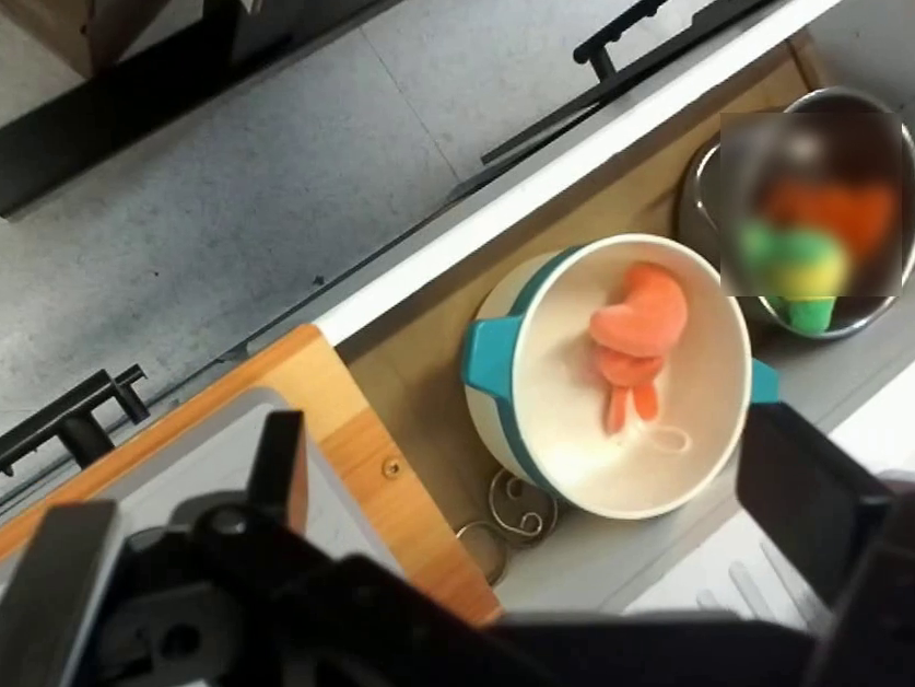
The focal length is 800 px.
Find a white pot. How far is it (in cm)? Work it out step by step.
Location: (564, 395)
Edge pixels: (471, 415), (749, 348)
Apparent span = √((749 - 471)² + (415 - 348)²) = 286 px
Real span ≈ 13.8 cm
Distance = focal length × real span / apparent span = 800 × 13.8 / 286 = 38.6 cm
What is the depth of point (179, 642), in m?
0.10
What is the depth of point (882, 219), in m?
0.40
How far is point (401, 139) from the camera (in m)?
0.89
